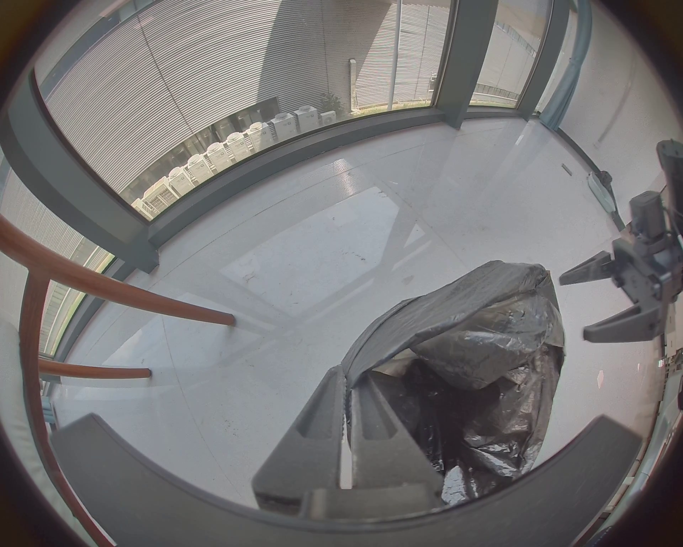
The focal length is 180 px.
For this image, determine the depth of the spot at 398,157. (Unit: inches) That's 25.4 inches.
Depth order question: does the spot at 199,270 come after the spot at 475,182 going away from the camera? (yes/no) No
what depth is the spot at 238,198 at
(Unit: inches) 22.2 inches from the camera.
Given the spot at 488,257 and the spot at 224,355, return the one closer to the camera. The spot at 224,355 is nearer.
